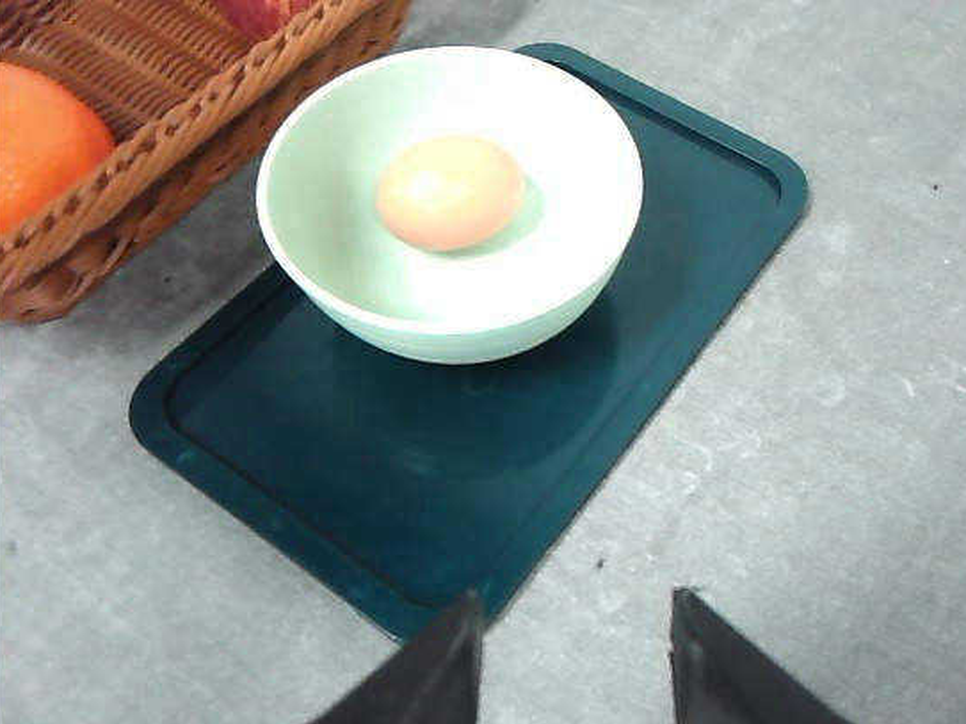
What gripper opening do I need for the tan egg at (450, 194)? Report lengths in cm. 5.9
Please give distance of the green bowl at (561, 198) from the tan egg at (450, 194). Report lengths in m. 0.045
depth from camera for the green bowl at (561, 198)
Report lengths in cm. 32.4
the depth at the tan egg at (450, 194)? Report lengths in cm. 30.7
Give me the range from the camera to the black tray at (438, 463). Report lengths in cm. 29.8
